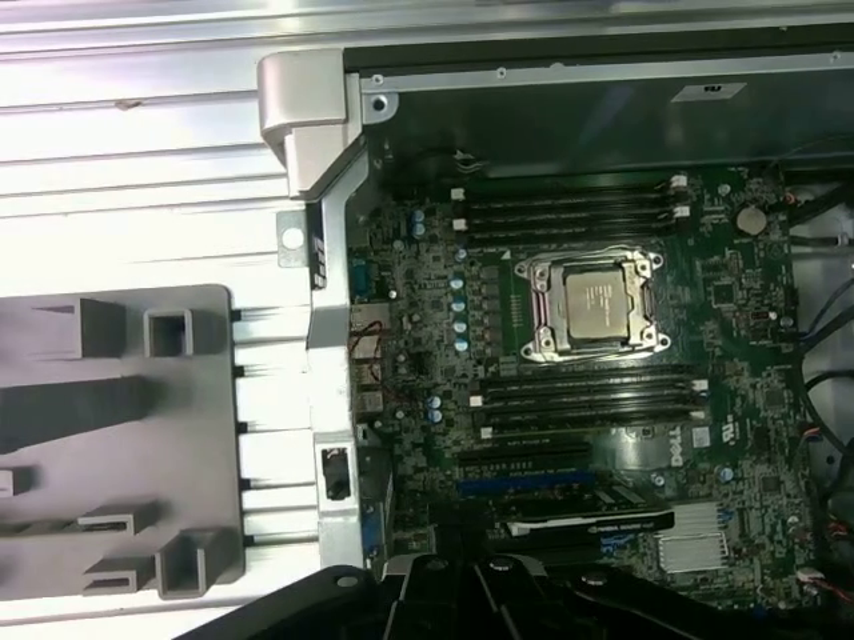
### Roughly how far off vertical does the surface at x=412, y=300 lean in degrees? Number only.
89

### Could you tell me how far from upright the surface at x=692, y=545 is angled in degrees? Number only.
87

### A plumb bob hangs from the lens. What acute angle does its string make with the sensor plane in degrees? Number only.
86

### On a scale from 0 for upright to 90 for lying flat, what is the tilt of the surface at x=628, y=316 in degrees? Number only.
81

